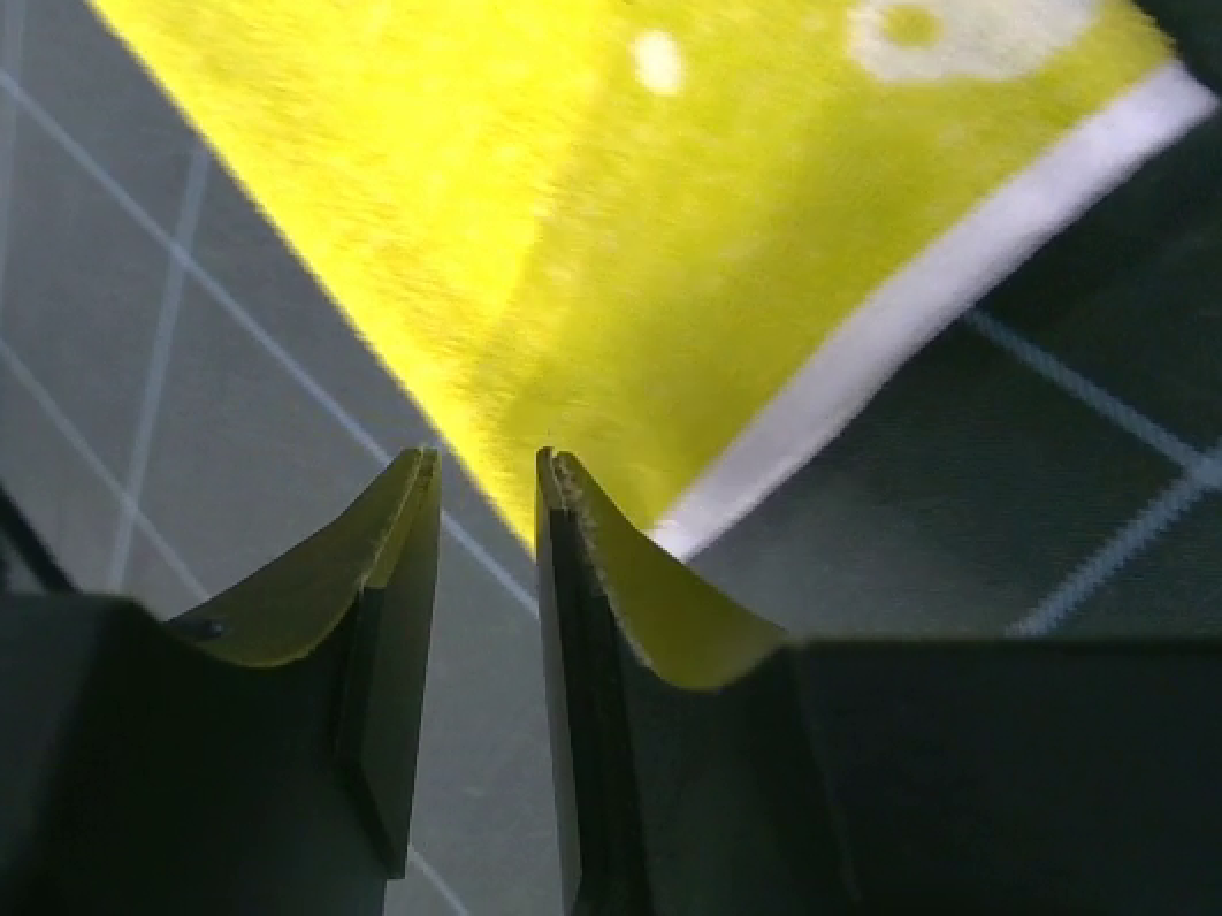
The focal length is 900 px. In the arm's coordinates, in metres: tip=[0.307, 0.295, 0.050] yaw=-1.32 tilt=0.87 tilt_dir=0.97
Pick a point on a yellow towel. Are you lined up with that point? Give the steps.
Yellow towel: at (647, 120)
Going straight down, the gripper lands at: (563, 434)
Offset right in the image ~ 0.013 m
Offset up in the image ~ 0.056 m
Image right, in the arm's axes = (cos(yaw), sin(yaw)) = (cos(-1.32), sin(-1.32)) = (0.248, -0.969)
Image up, in the arm's axes = (-sin(yaw), cos(yaw)) = (0.969, 0.248)
Move = offset right * image right + offset up * image up = 0.013 * (0.248, -0.969) + 0.056 * (0.969, 0.248) = (0.057, 0.001) m
New position = tip + move = (0.307, 0.295) + (0.057, 0.001) = (0.364, 0.296) m
Distance to move = sqrt(0.057**2 + 0.001**2) = 0.057 m
Lined up (within 0.02 m)? 0.057 >= 0.02, so no
